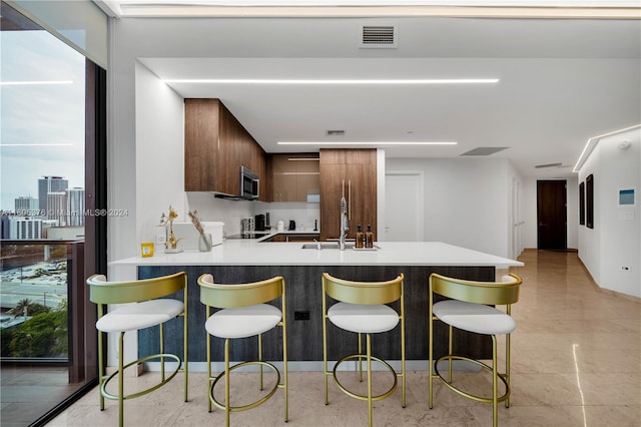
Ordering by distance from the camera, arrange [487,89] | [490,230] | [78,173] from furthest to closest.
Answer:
[490,230], [487,89], [78,173]

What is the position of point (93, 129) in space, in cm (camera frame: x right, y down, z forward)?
(-171, -63, 204)

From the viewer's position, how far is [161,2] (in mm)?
2027

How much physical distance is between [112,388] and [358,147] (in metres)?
4.25

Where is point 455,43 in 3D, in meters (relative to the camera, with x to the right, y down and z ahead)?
(1.01, -1.27, 2.03)

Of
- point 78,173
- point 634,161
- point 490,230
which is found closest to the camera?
point 78,173

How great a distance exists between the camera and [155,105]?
2.31 metres

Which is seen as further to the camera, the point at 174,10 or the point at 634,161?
the point at 634,161

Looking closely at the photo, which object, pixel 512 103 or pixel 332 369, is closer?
pixel 332 369

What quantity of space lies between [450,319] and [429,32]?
2.02m

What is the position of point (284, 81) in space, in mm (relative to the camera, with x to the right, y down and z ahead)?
(-314, -1164, 2395)

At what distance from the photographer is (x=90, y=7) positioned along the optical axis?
193 centimetres

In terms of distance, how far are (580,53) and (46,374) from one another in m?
4.42

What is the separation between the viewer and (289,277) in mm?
2102

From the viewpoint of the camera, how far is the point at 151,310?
171 centimetres

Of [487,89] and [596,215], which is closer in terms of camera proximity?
[487,89]

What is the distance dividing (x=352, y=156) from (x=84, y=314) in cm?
398

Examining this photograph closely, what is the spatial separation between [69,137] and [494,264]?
3098 millimetres

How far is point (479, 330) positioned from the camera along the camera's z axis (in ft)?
4.99

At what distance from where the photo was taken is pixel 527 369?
2.17m

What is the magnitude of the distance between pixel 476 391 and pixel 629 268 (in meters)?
3.95

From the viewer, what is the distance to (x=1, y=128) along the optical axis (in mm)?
1505

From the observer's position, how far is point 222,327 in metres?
1.51
